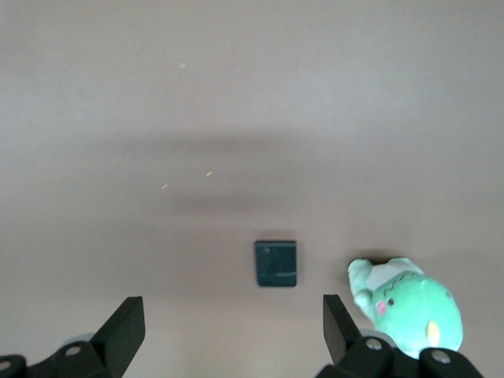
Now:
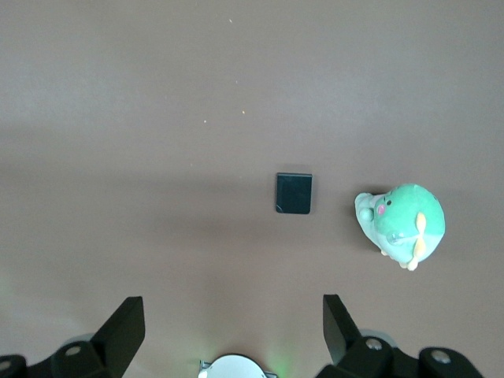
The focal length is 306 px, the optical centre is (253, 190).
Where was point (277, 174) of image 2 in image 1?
[256, 243]
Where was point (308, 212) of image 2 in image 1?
[294, 284]
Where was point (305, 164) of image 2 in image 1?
[288, 230]
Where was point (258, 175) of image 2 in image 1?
[233, 244]
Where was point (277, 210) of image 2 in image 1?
[259, 283]
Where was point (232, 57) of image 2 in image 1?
[189, 109]
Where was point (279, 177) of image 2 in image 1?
[258, 247]
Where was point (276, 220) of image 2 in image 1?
[257, 293]
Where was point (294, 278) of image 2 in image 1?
[284, 353]
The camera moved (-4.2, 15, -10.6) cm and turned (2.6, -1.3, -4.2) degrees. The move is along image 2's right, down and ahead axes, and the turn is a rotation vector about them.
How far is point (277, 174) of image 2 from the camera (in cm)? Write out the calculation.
In image 1: (256, 243)
Lens distortion: small
With the camera's turn undone = (256, 243) rotated by (-2.6, 1.3, 4.2) degrees = (259, 258)
Parallax in y = 258 − 174 = 84 px
Pixels from centre = 258 − 190 = 68 px
Depth = (focal length × move down − pixels from centre × move ahead) / parallax = (306 × 15 − 68 × (-10.6)) / 84 = (4590 − (-720.8)) / 84 = 5310.8 / 84 = 63.2 cm
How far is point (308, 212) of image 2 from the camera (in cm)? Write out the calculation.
In image 1: (294, 284)
Lens distortion: small
With the camera's turn undone = (294, 284) rotated by (-2.6, 1.3, 4.2) degrees = (294, 303)
Parallax in y = 303 − 212 = 91 px
Pixels from centre = 303 − 190 = 113 px
Depth = (focal length × move down − pixels from centre × move ahead) / parallax = (306 × 15 − 113 × (-10.6)) / 91 = (4590 − (-1197.8)) / 91 = 5787.8 / 91 = 63.6 cm
